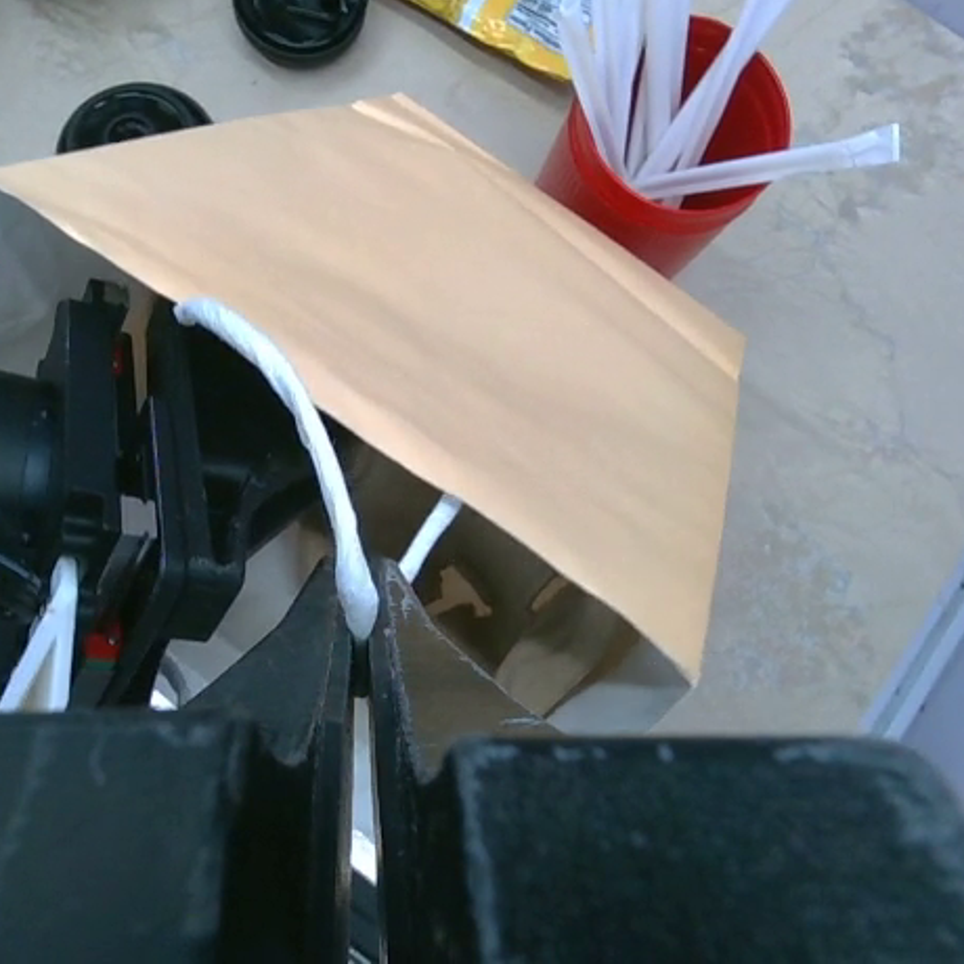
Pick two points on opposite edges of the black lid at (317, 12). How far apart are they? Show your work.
Actual span ≈ 8.2 cm
Edges: (235, 12), (363, 12)
Span in pixels = 363 - 235 = 128 px
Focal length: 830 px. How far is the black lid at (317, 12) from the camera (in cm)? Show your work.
Depth = focal length × actual span / span in pixels = 830 × 8.2 / 128 = 53.2 cm
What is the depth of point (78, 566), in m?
0.160
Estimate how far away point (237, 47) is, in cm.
55.8
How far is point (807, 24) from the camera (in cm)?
57.8
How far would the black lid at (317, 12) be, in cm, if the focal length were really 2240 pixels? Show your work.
Depth = focal length × actual span / span in pixels = 2240 × 8.2 / 128 = 143.5 cm
